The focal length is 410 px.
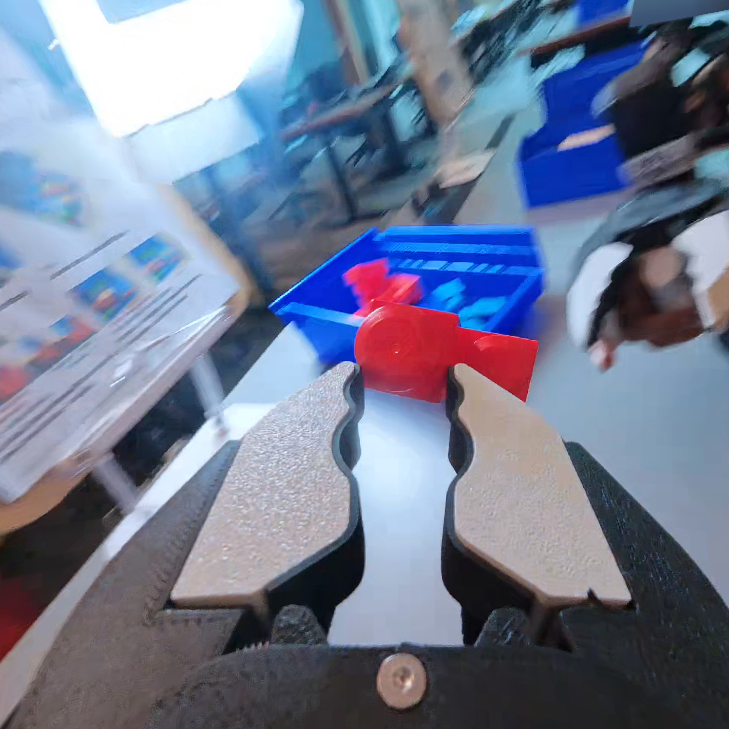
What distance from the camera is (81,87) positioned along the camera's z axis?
1.450 feet

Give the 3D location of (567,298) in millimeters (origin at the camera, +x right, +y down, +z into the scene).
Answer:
(271, -85, 531)

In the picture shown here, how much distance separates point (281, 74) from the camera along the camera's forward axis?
0.595 meters

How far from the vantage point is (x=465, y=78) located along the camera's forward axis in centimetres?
121.7

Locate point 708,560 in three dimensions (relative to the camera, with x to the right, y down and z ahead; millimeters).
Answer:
(234, 133, 247)

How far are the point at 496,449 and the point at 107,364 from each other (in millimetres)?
383

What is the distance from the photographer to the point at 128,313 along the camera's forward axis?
1.334 ft

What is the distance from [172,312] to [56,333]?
98 mm

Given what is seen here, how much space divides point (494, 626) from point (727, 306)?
236 mm

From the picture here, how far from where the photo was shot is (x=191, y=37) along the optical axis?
59.3 centimetres

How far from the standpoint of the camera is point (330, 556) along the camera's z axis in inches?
2.66

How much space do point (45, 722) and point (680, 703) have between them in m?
0.077

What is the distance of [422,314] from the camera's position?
0.418 feet

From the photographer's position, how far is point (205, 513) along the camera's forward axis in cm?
7.7

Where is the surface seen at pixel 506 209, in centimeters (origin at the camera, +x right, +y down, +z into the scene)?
(31.5, -32.9, 89.6)

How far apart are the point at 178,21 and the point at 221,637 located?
0.708 meters

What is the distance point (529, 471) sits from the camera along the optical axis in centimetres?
8.2
